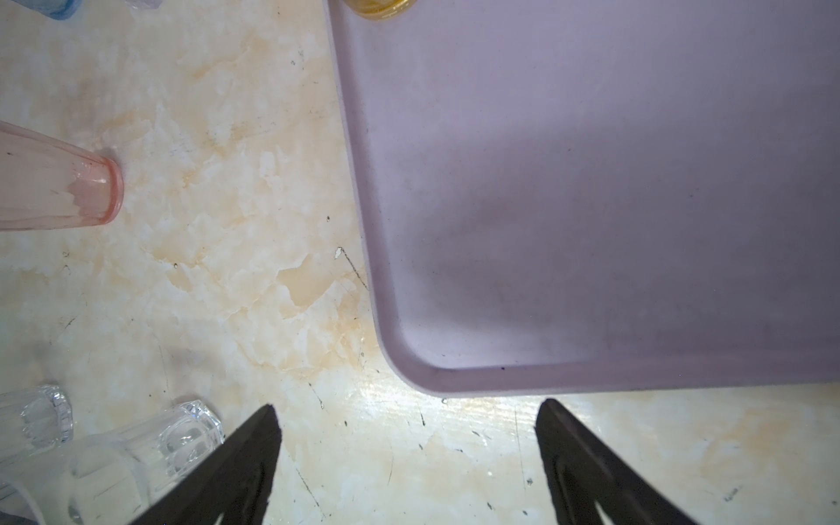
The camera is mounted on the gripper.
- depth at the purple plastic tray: 14.2 cm
